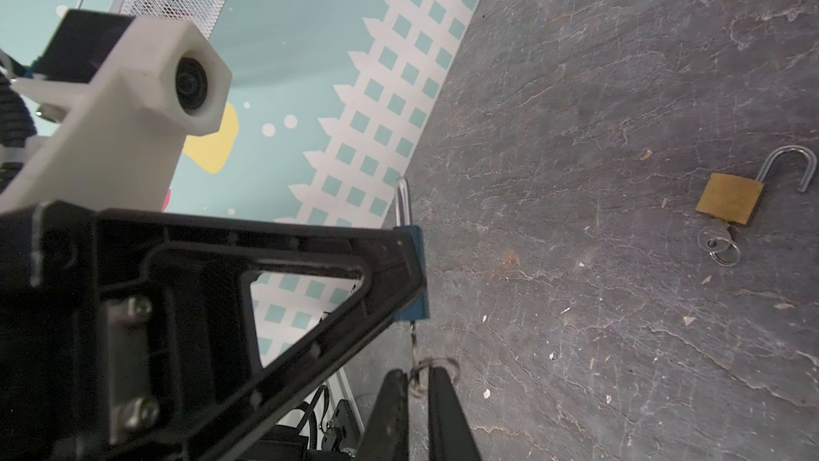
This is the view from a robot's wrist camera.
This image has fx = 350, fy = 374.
- What's the approach-axis offset to the brass padlock at (729, 198) from the fingertips? Roughly is fine. Tell me briefly.
- Looks like 0.12 m.
- Could you work out how far sideways the hand must move to line up with the brass padlock at (729, 198)? Roughly is fine. Tell me briefly.
- Something like 0.18 m right.
